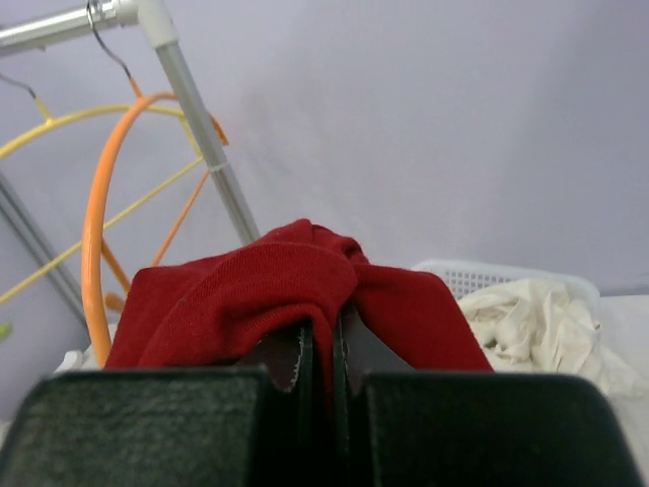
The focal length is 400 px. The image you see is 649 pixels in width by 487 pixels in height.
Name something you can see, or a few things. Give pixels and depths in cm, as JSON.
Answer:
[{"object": "red t-shirt", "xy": [264, 279], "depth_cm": 10.0}, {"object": "white basket", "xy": [498, 275], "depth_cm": 61.1}]

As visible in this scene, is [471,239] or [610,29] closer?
[610,29]

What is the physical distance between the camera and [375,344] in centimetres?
9.2

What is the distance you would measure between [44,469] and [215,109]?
2.020ft

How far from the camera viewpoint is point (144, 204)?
0.70m

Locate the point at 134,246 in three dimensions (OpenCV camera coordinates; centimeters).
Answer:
(-37.5, -0.4, 76.4)

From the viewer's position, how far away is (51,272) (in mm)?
807

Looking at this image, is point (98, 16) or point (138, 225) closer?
point (98, 16)

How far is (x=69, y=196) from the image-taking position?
0.72 meters

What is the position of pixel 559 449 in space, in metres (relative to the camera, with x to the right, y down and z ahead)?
(0.018, 0.015, 0.030)

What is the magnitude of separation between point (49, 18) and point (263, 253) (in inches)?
14.23

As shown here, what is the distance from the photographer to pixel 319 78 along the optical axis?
53.8 cm

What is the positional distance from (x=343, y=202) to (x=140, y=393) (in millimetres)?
612

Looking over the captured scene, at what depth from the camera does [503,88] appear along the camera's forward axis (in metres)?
0.51

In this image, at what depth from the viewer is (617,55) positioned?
46.8 cm

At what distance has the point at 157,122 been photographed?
0.61 meters

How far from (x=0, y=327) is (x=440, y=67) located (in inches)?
34.18

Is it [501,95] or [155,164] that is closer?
[501,95]
